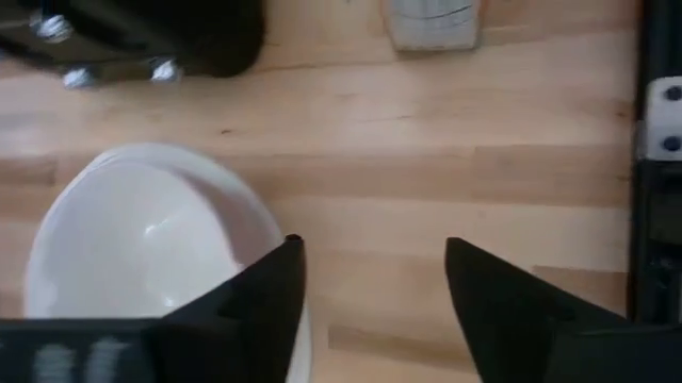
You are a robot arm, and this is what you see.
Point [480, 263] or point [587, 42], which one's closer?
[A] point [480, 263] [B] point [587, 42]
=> A
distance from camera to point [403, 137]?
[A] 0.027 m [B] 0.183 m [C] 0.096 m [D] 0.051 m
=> B
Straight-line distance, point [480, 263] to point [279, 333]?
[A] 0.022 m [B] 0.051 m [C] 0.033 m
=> B
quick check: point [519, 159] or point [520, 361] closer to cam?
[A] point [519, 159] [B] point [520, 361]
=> B
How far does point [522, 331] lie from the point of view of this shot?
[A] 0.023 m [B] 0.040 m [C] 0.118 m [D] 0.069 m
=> D
